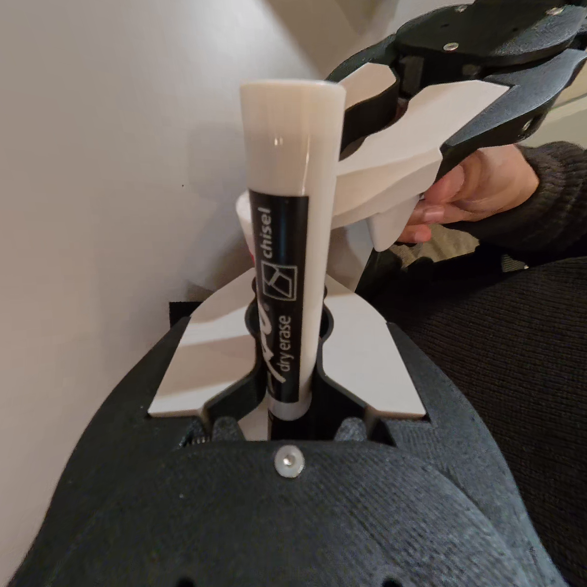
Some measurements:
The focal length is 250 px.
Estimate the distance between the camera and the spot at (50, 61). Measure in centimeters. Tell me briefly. Somewhere near 11.5cm.
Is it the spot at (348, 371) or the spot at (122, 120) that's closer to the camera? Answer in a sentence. I'd say the spot at (348, 371).
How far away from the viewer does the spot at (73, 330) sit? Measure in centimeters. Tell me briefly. Roughly 12.3cm from the viewpoint.
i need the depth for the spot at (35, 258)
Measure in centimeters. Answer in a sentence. It's roughly 11.5cm from the lens.
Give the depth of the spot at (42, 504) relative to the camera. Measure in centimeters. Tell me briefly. Estimated at 11.9cm.
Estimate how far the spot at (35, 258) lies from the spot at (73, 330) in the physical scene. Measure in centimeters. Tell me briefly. Roughly 3.7cm.
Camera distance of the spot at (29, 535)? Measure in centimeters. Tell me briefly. Roughly 11.7cm.
